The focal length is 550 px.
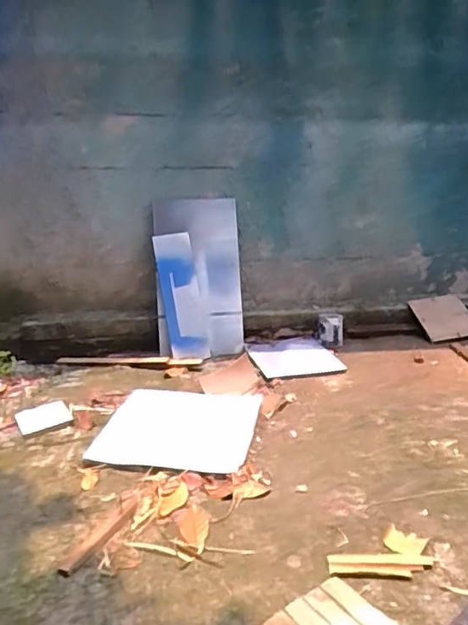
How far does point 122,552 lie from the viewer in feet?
3.927

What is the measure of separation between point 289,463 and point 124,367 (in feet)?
2.734

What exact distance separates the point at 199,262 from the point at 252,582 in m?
1.320

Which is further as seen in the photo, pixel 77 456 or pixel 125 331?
pixel 125 331

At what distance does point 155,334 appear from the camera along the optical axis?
2.243 m

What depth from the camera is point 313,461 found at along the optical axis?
1.506 meters

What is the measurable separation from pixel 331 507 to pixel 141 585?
0.477m

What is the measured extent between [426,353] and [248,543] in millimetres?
1260

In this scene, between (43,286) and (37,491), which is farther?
(43,286)

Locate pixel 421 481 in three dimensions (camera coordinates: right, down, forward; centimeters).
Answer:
(48.4, 43.6, 140.3)

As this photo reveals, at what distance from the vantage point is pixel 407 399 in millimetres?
1801

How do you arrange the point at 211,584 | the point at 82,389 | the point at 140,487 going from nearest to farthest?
the point at 211,584 < the point at 140,487 < the point at 82,389

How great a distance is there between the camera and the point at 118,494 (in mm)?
1386

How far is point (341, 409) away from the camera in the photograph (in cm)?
177.1

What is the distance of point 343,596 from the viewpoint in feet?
2.142

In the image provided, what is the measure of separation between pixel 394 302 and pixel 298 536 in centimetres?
145.7

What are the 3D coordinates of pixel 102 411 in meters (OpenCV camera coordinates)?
(-0.419, 0.317, 1.776)

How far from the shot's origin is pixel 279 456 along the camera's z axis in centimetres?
153.2

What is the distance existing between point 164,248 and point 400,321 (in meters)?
1.083

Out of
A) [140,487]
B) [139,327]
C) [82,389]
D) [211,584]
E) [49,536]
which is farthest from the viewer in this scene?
[139,327]

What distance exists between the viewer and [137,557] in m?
1.183

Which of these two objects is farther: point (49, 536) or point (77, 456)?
point (77, 456)

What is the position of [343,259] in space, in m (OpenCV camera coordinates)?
(0.493, -0.238, 2.430)
